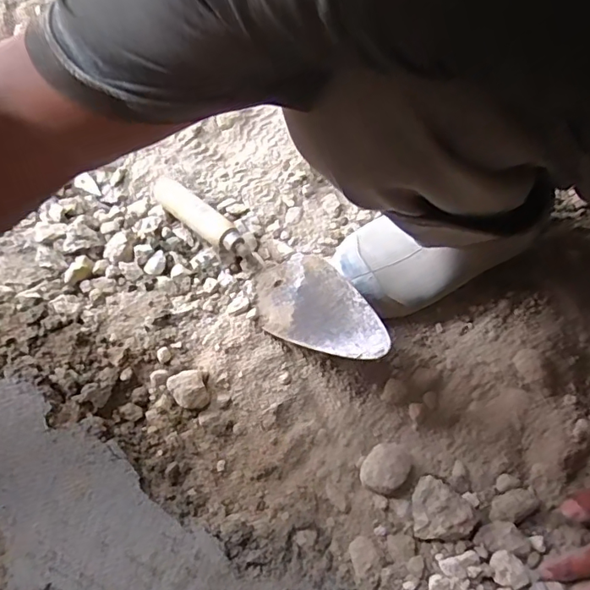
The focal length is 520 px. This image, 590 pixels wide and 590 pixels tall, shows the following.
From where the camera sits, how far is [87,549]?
0.381 meters

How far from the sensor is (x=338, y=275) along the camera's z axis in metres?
0.509

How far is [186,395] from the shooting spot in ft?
1.524

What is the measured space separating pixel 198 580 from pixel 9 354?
0.259 metres

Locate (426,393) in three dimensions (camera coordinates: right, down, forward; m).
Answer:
(0.128, 0.096, 0.503)

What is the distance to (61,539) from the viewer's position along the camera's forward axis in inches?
15.05

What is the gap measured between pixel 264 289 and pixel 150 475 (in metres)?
0.208

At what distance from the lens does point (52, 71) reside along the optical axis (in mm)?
228

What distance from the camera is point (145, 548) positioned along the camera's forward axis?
0.386 meters

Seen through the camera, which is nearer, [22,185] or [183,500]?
[22,185]

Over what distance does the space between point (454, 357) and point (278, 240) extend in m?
0.231

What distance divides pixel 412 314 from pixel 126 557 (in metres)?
0.341

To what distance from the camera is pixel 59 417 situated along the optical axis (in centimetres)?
43.0

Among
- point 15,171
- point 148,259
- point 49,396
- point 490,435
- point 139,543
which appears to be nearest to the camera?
point 15,171

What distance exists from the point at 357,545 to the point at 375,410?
123 mm

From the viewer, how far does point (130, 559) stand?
1.250 feet

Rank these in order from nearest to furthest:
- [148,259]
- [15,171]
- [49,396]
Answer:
1. [15,171]
2. [49,396]
3. [148,259]

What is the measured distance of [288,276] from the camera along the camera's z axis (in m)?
0.534

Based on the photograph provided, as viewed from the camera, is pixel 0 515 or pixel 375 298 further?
pixel 375 298

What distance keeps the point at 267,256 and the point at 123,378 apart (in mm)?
203

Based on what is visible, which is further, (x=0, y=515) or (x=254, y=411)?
(x=254, y=411)

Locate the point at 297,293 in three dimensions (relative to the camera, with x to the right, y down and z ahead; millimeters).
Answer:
(2, -1, 518)

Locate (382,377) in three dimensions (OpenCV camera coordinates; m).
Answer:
(0.086, 0.081, 0.508)
